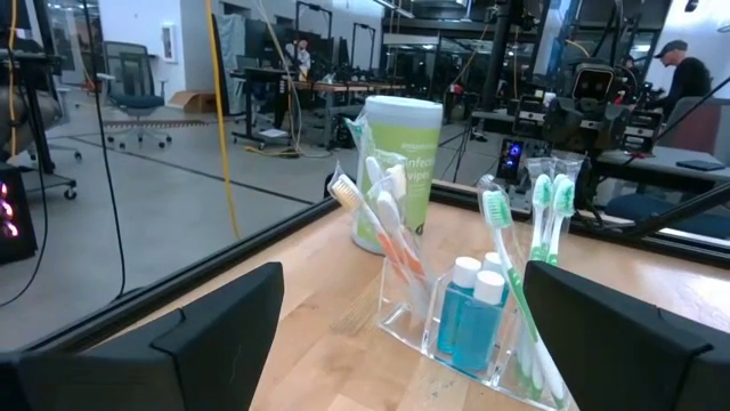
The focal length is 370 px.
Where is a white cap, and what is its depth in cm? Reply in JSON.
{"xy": [491, 281], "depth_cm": 30.2}
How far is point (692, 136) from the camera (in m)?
1.992
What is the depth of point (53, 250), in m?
2.021
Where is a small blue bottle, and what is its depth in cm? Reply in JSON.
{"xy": [468, 266], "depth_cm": 32.2}
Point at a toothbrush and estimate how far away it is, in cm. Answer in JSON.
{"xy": [497, 216], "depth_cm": 28.9}
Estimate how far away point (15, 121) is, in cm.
243.3
